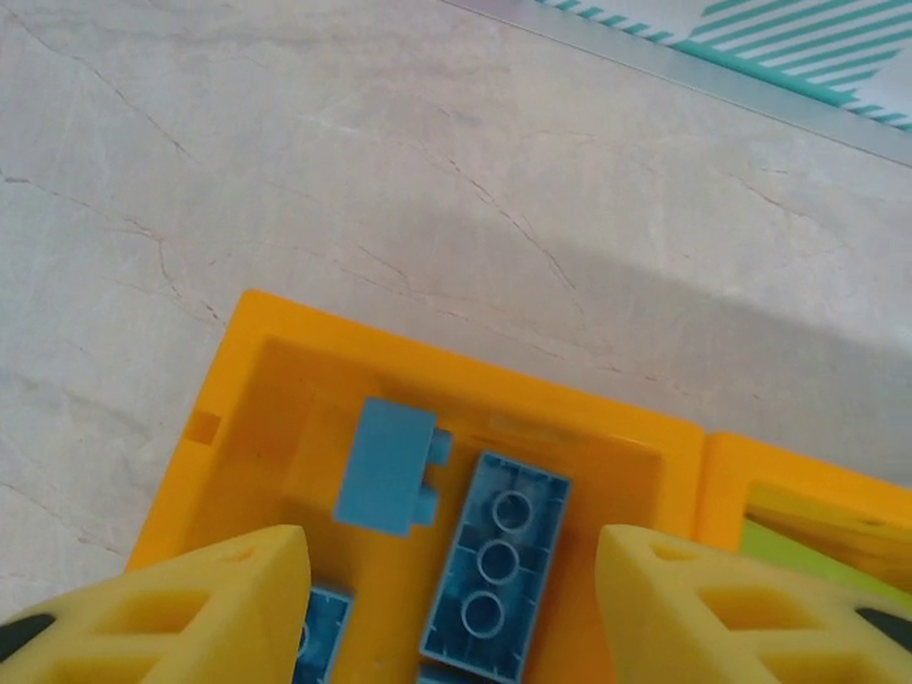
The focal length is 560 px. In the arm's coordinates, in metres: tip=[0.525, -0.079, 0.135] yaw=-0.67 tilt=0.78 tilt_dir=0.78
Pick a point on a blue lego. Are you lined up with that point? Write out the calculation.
Blue lego: at (502, 549)
Spot straight below the gripper: (416, 542)
Offset right in the picture ≈ 0.026 m
Offset up in the picture ≈ -0.002 m
Picture right, in the arm's axes = (cos(yaw), sin(yaw)) = (cos(-0.67), sin(-0.67)) = (0.784, -0.621)
Picture up, in the arm's axes = (-sin(yaw), cos(yaw)) = (0.621, 0.784)
Move = offset right * picture right + offset up * picture up = 0.026 * (0.784, -0.621) + (-0.002) * (0.621, 0.784) = (0.019, -0.018) m
Target = tip + move = (0.525, -0.079) + (0.019, -0.018) = (0.544, -0.097) m
Length of the move = sqrt(0.019^2 + (-0.018)^2) = 0.026 m
Lined up (within 0.02 m)? 0.026 >= 0.02, so no
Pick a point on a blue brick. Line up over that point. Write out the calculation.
Blue brick: at (328, 606)
Spot straight below the gripper: (416, 542)
Offset right in the picture ≈ -0.027 m
Offset up in the picture ≈ -0.018 m
Picture right, in the arm's axes = (cos(yaw), sin(yaw)) = (cos(-0.67), sin(-0.67)) = (0.784, -0.621)
Picture up, in the arm's axes = (-sin(yaw), cos(yaw)) = (0.621, 0.784)
Move = offset right * picture right + offset up * picture up = -0.027 * (0.784, -0.621) + (-0.018) * (0.621, 0.784) = (-0.032, 0.003) m
Target = tip + move = (0.525, -0.079) + (-0.032, 0.003) = (0.493, -0.076) m
Length of the move = sqrt((-0.032)^2 + 0.003^2) = 0.032 m
Lined up before the move (within 0.02 m)? 0.032 >= 0.02, so no
